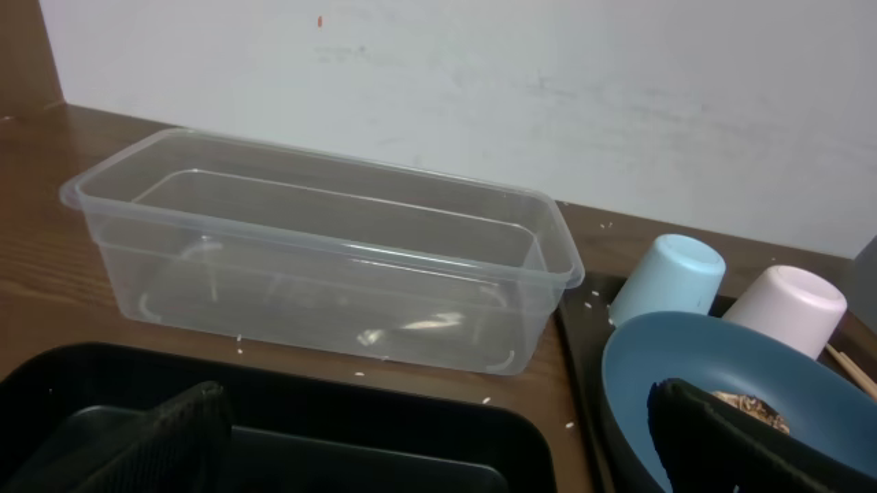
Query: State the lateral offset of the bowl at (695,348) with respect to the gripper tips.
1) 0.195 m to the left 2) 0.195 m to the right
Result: 2
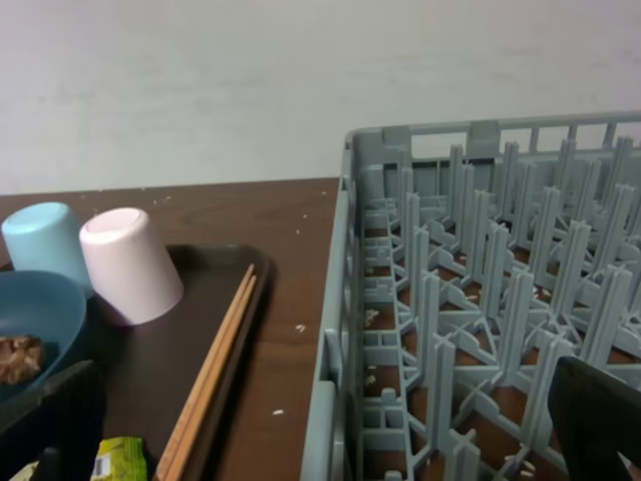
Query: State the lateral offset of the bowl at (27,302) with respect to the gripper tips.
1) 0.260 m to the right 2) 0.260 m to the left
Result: 2
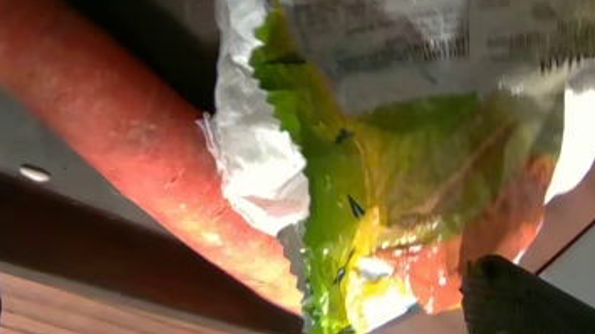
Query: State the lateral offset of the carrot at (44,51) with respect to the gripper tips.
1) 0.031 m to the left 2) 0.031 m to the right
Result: 1
